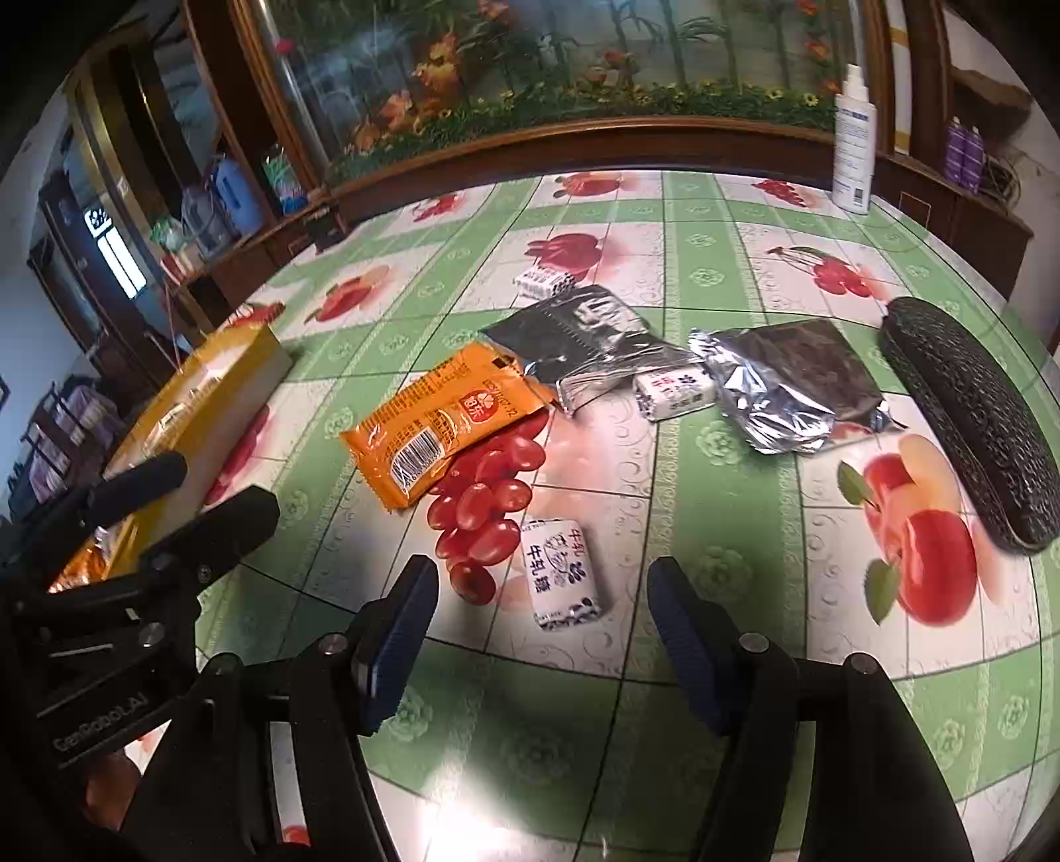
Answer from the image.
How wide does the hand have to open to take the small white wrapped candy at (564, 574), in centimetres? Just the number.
2.1

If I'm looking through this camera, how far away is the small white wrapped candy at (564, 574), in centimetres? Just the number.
12.2

